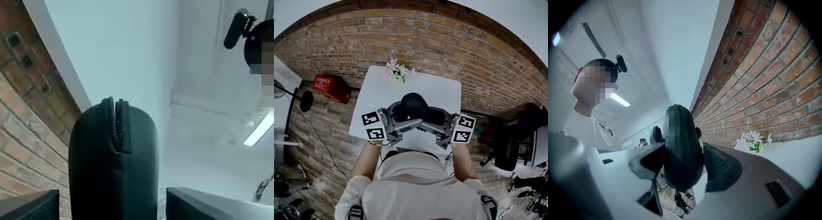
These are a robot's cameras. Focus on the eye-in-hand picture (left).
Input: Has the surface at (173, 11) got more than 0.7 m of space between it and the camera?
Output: yep
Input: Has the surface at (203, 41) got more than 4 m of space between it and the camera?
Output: nope
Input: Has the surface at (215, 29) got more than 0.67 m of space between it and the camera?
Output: yep
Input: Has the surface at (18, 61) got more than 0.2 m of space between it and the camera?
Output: yep
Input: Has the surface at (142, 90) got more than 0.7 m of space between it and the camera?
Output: yep
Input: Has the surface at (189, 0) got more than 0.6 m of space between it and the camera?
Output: yep
